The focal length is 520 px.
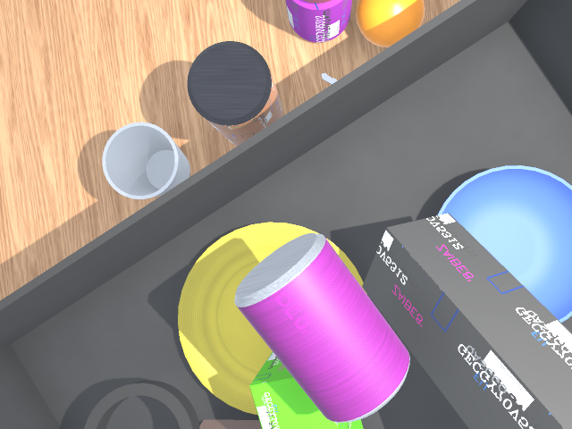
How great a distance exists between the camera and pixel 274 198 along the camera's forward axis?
1.689 ft

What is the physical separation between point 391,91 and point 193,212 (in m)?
0.211

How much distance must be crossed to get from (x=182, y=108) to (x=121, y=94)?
6.5 cm

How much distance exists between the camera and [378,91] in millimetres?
438

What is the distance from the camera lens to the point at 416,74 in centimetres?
47.4

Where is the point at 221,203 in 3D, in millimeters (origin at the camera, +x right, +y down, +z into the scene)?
(-61, -11, 493)

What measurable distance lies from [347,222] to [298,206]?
51 mm

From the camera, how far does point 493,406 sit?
337 mm

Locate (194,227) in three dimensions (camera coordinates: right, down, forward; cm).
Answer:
(-9.1, 1.3, 52.0)

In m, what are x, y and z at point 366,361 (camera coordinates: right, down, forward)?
(0.051, 0.092, 0.325)

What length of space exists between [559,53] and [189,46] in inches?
13.74

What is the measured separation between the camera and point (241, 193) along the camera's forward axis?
512 millimetres

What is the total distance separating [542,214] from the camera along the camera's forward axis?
48.8 cm

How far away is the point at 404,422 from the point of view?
50.0 cm

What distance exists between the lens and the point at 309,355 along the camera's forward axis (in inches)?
12.69

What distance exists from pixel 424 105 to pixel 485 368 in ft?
0.875

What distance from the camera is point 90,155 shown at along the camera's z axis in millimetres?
533
